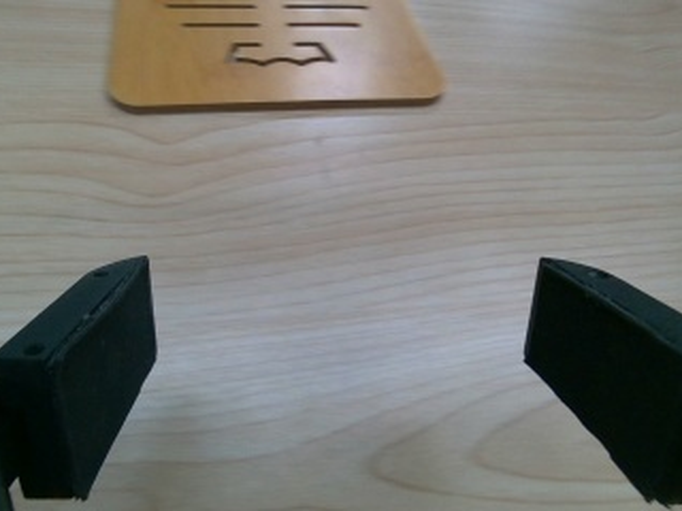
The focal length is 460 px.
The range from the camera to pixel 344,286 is one hundred forty-seven millimetres.
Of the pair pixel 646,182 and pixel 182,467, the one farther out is pixel 646,182.
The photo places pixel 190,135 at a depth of one hundred seventy millimetres.
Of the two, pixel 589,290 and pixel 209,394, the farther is pixel 209,394.
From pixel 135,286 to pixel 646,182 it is two hundred millimetres.
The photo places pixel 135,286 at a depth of eighty-four millimetres.
